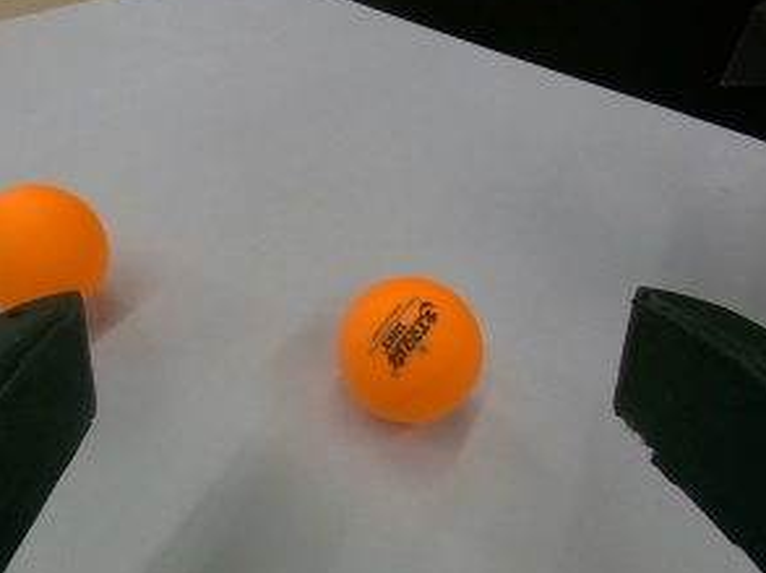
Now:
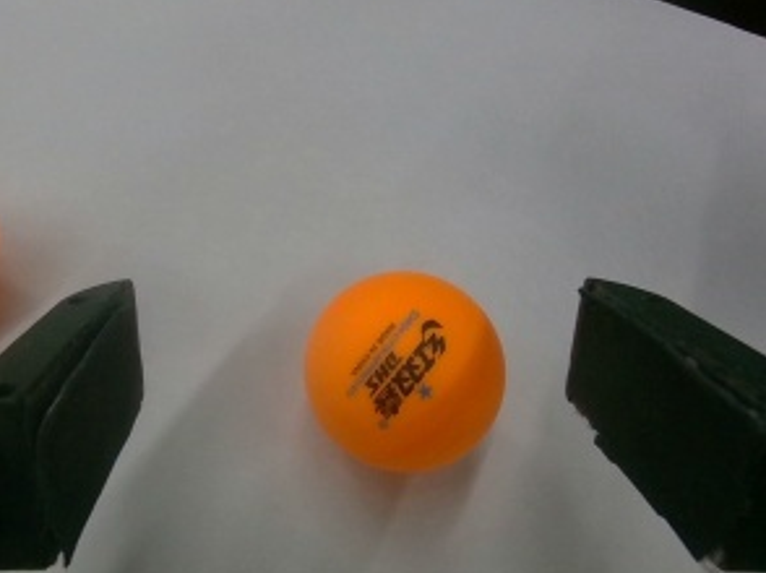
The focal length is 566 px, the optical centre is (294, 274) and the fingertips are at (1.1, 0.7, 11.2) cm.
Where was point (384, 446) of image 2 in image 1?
[395, 392]
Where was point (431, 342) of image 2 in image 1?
[426, 315]
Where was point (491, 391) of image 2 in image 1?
[471, 354]
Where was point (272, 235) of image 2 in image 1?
[309, 264]
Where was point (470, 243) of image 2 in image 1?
[463, 276]
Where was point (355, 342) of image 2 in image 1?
[374, 318]
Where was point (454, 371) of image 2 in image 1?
[444, 336]
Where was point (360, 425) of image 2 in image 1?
[378, 376]
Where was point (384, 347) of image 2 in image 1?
[394, 319]
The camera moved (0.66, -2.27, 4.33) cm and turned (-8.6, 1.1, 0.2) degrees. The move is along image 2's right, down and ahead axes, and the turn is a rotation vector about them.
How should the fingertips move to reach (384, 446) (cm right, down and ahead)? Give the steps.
In image 1: (395, 392)
Lens distortion: small
With the camera's turn undone = (395, 392) rotated by (8.6, -1.1, -0.2) degrees = (382, 305)
Parallax in y = 305 − 446 = -141 px
Pixels from centre = 305 − 274 = 31 px
Depth = (focal length × move down − pixels from centre × move ahead) / parallax = (566 × (-2.27) − 31 × 4.33) / (-141) = (-1284.82 − 134.23) / (-141) = -1419.05 / (-141) = 10.1 cm
Right of the camera = (x − centre x) × depth / focal length = (384 − 294) × 10.1 / 566 = 1.6 cm
Down from the camera = (y − centre y) × depth / focal length = (446 − 274) × 10.1 / 566 = 3.1 cm
Offset = (right, down, depth) − fingertips = (1.6, 3.1, 10.1) − (1.1, 0.7, 11.2) = (0.5, 2.4, -1.1) cm
Between the fingers? no
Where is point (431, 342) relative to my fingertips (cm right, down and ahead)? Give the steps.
In image 1: (426, 315)
Lens distortion: small
With the camera's turn undone = (426, 315) rotated by (8.6, -1.1, -0.2) degrees = (415, 229)
Parallax in y = 229 − 342 = -113 px
Pixels from centre = 229 − 274 = -45 px
Depth = (focal length × move down − pixels from centre × move ahead) / parallax = (566 × (-2.27) − (-45) × 4.33) / (-113) = (-1284.82 − (-194.85)) / (-113) = -1089.97 / (-113) = 9.6 cm
Right of the camera = (x − centre x) × depth / focal length = (431 − 294) × 9.6 / 566 = 2.3 cm
Down from the camera = (y − centre y) × depth / focal length = (342 − 274) × 9.6 / 566 = 1.2 cm
Offset = (right, down, depth) − fingertips = (2.3, 1.2, 9.6) − (1.1, 0.7, 11.2) = (1.2, 0.5, -1.6) cm
Between the fingers? yes
